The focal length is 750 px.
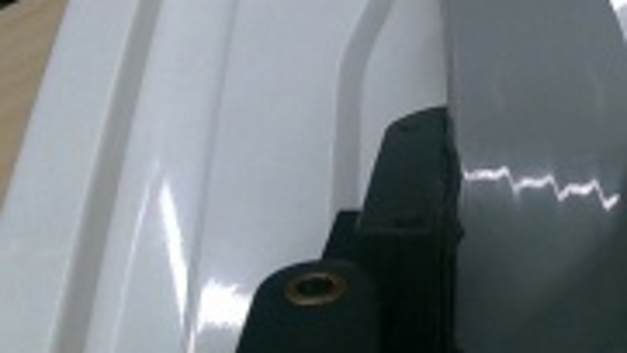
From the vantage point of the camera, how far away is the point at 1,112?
38.3cm

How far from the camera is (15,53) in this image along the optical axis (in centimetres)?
40.3

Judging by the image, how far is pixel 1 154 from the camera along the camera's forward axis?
36.9cm

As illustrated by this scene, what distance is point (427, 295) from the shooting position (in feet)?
0.26

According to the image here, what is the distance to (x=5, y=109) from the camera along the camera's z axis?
384 millimetres

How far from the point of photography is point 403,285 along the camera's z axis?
78 mm

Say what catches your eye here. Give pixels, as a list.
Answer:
- lid (174, 119)
- grey handle (542, 98)
